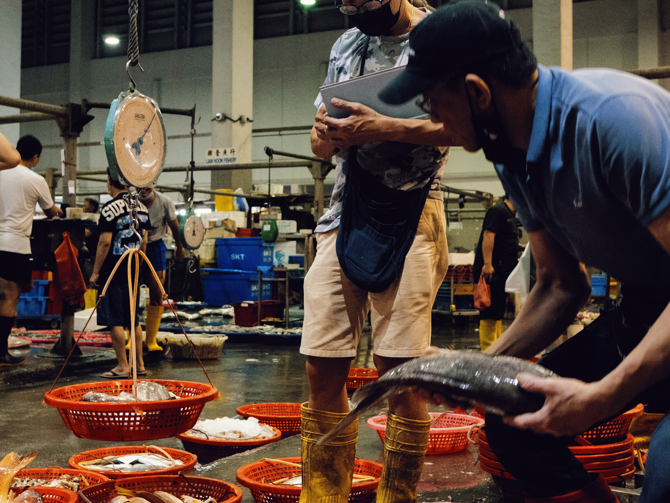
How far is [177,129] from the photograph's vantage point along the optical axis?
22460 mm

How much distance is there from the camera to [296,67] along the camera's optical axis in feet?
68.4

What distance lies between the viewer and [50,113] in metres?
7.62

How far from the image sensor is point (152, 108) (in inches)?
132

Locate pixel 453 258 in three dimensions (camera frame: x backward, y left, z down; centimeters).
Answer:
(-1240, -184, 10)

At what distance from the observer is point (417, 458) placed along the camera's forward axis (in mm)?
2406

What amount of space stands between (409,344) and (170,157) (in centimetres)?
2108

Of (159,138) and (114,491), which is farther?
(159,138)

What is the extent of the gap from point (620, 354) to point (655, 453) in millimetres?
268

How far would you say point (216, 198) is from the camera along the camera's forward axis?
1632 centimetres

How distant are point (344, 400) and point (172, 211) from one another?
526 cm

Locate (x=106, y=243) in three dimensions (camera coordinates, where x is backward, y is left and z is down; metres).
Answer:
(-6.26, 1.83, -0.06)

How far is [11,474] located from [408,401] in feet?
4.21

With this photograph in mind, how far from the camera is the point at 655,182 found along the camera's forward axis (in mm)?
1290

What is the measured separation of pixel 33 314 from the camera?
10.9m

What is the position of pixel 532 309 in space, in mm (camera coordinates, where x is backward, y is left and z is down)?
(-1803, -442, 129)

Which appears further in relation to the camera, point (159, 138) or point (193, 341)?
point (193, 341)

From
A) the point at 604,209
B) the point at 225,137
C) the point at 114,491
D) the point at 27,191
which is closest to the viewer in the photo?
the point at 604,209

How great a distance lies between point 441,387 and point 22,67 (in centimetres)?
2585

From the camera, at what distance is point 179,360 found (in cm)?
794

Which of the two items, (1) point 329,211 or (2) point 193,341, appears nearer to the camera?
(1) point 329,211

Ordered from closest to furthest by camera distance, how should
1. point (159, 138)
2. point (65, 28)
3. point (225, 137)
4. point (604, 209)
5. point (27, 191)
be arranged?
point (604, 209) → point (159, 138) → point (27, 191) → point (225, 137) → point (65, 28)

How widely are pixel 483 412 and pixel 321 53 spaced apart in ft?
63.9
